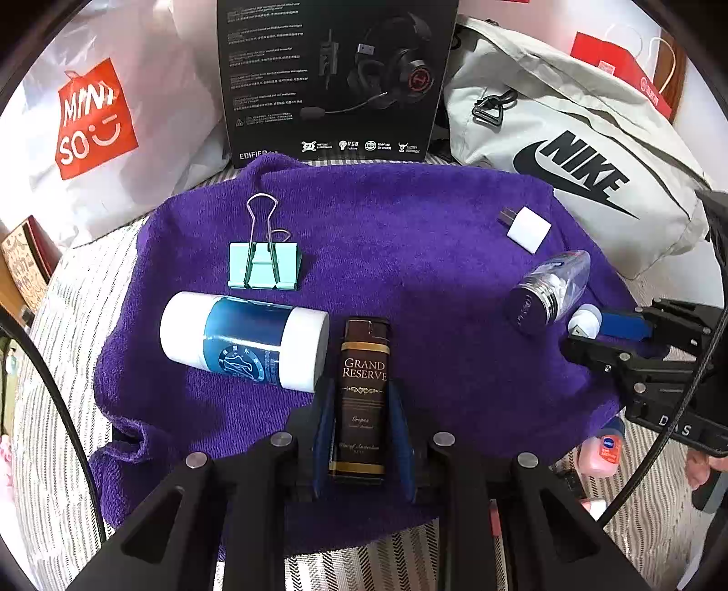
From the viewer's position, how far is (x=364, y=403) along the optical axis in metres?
0.116

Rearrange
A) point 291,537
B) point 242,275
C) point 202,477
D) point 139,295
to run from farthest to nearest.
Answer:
point 242,275 > point 139,295 > point 291,537 > point 202,477

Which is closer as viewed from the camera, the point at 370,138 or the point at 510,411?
the point at 510,411

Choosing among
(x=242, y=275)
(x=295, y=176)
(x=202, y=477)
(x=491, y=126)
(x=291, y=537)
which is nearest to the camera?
(x=202, y=477)

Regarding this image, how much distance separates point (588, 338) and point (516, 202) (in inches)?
5.67

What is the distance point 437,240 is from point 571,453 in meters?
0.170

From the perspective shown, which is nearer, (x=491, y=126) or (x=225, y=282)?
(x=225, y=282)

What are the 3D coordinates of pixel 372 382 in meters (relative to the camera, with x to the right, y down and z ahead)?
(0.006, 0.030, 0.121)

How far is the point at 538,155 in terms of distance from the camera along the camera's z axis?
0.654 ft

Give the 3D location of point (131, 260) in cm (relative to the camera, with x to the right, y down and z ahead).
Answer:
(-19.0, -4.6, 17.1)

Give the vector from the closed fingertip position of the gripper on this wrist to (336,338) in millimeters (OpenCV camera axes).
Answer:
(-12, -23, 12)

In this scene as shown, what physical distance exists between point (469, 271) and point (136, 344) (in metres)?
0.200

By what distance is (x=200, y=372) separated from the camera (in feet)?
0.410

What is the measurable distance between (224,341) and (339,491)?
0.079m

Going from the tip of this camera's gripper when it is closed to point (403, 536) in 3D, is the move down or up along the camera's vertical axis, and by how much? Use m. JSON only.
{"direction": "down", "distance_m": 0.064}

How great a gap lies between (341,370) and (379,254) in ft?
0.284

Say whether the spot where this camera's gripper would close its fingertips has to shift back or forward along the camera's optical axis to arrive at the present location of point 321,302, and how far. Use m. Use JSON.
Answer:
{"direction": "forward", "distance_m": 0.024}

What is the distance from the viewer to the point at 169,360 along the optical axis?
118 mm

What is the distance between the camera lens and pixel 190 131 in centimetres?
17.3

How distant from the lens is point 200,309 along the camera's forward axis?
0.106 metres

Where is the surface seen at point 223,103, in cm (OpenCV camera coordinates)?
(-13.0, -20.2, 18.4)

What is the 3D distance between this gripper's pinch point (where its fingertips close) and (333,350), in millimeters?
23

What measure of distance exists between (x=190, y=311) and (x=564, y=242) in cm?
27.5

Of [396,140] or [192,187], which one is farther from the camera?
[396,140]

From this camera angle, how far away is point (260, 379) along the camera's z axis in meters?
0.107

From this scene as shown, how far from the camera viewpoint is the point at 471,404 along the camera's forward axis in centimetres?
12.7

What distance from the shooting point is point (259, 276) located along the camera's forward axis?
15.1 centimetres
